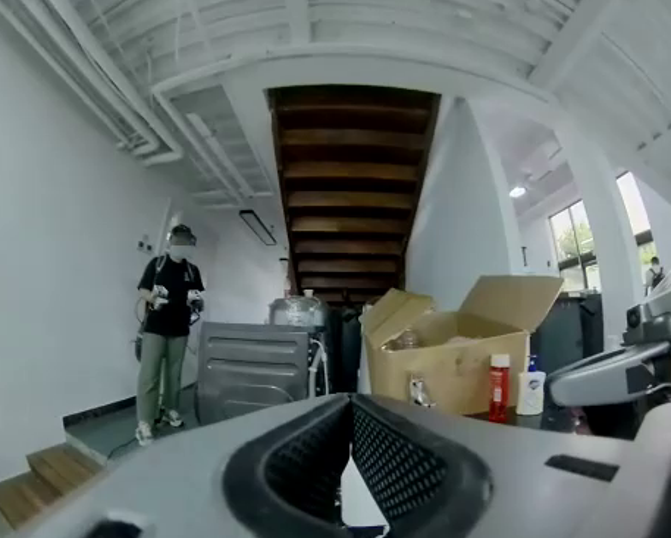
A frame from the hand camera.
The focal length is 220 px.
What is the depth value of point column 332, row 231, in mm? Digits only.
2242
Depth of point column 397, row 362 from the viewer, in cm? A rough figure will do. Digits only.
64
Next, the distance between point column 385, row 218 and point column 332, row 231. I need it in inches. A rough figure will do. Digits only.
22
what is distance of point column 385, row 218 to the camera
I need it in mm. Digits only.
2249
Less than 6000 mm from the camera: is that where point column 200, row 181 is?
Yes
